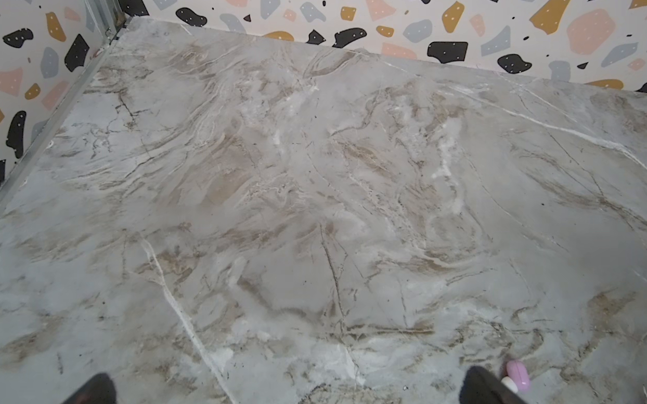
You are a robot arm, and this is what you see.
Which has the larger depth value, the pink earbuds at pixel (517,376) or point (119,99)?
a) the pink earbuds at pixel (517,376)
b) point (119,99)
b)

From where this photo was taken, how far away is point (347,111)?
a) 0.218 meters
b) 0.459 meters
b)

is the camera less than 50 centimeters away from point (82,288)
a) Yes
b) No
a)

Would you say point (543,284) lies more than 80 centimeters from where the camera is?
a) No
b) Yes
a)

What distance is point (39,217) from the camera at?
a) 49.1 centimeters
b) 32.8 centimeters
b)

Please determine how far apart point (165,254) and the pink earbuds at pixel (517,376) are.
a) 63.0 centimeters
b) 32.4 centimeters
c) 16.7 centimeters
b)

